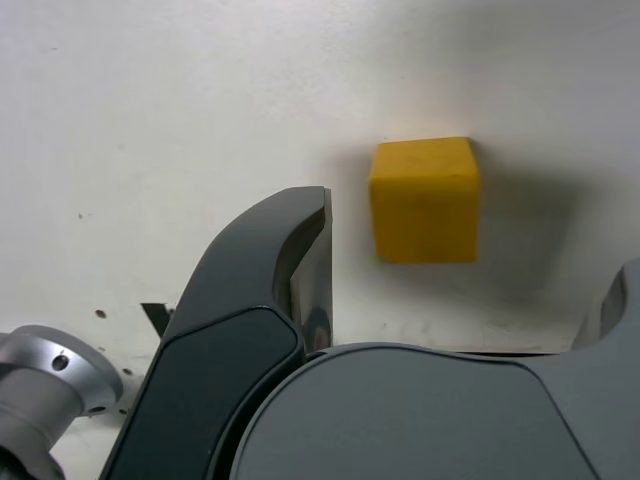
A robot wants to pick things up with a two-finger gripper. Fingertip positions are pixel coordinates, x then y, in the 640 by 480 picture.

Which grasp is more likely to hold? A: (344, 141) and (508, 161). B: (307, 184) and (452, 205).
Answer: A

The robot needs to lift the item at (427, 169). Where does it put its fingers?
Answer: [[352, 193], [497, 182]]

